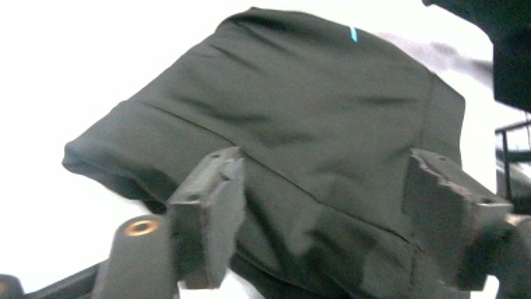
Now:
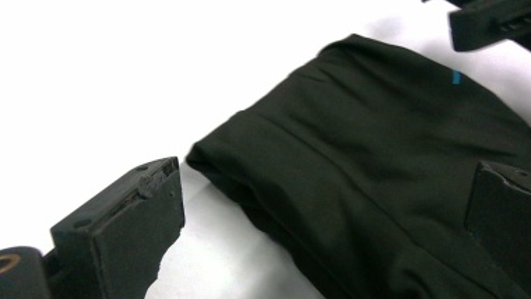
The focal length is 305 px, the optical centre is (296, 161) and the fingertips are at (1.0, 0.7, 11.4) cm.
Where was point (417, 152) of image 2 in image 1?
[319, 113]
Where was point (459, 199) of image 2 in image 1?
[368, 150]
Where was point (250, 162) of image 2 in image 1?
[130, 153]
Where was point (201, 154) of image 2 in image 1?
[76, 155]
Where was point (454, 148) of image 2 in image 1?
[358, 103]
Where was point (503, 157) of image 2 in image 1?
[406, 103]
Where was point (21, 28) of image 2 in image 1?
out of view
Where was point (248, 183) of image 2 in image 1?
[130, 175]
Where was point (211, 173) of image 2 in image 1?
[93, 174]
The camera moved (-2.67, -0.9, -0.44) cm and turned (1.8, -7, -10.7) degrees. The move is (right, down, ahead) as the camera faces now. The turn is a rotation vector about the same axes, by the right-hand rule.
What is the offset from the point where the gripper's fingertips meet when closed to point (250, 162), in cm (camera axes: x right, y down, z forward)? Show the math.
In image 1: (130, 153)
Lens distortion: small
With the camera's turn undone = (130, 153) rotated by (-1.8, 7, 10.7) degrees = (179, 137)
Parallax in x = 179 - 250 = -71 px
Pixels from centre = 179 - 296 = -117 px
Depth = (focal length * move right - pixels from centre * move ahead) / parallax = (305 * (-2.67) - (-117) * (-0.44)) / (-71) = (-814.35 - 51.48) / (-71) = -865.83 / (-71) = 12.2 cm
Right of the camera = (x - centre x) * depth / focal length = (250 - 296) * 12.2 / 305 = -1.8 cm
Down from the camera = (y - centre y) * depth / focal length = (162 - 161) * 12.2 / 305 = 0.0 cm
From the fingertips = (right, down, depth) - fingertips = (-1.8, 0.0, 12.2) - (1.0, 0.7, 11.4) = (-2.8, -0.7, 0.8) cm
If I closed now, would that point be between the fingertips? maybe
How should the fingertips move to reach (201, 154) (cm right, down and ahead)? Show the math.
In image 1: (76, 155)
Lens distortion: small
With the camera's turn undone = (76, 155) rotated by (-1.8, 7, 10.7) degrees = (132, 130)
Parallax in x = 132 - 201 = -69 px
Pixels from centre = 132 - 296 = -164 px
Depth = (focal length * move right - pixels from centre * move ahead) / parallax = (305 * (-2.67) - (-164) * (-0.44)) / (-69) = (-814.35 - 72.16) / (-69) = -886.51 / (-69) = 12.8 cm
Right of the camera = (x - centre x) * depth / focal length = (201 - 296) * 12.8 / 305 = -4.0 cm
Down from the camera = (y - centre y) * depth / focal length = (154 - 161) * 12.8 / 305 = -0.3 cm
From the fingertips = (right, down, depth) - fingertips = (-4.0, -0.3, 12.8) - (1.0, 0.7, 11.4) = (-5.0, -1.0, 1.4) cm
If I closed now, would that point be between the fingertips? no
